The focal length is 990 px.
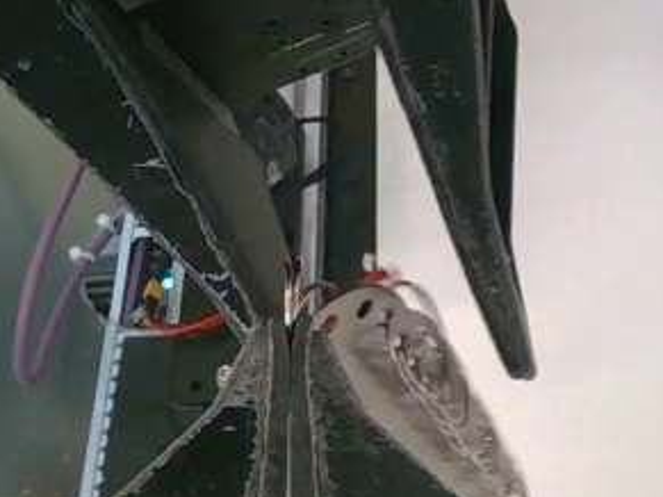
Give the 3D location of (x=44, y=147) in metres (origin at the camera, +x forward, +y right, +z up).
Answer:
(0.685, -0.203, 0.072)

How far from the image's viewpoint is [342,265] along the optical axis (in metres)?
0.597

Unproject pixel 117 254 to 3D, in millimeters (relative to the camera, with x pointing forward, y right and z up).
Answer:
(621, -137, -3)

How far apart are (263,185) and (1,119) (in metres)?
0.560

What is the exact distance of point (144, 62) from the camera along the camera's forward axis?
0.163 m

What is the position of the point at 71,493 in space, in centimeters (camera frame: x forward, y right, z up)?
(54.1, -14.5, -13.6)

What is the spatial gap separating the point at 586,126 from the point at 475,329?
15.4 cm

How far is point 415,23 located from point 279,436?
0.078m

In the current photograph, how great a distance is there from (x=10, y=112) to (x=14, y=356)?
8.05 inches

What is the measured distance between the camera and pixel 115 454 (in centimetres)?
54.8

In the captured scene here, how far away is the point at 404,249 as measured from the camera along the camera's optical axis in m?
0.592

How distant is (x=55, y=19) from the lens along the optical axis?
146 mm

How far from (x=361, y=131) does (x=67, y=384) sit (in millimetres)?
245

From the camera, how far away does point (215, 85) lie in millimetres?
202

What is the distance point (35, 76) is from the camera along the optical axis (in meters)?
0.152

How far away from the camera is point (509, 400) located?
0.530 m

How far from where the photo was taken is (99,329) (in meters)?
0.596
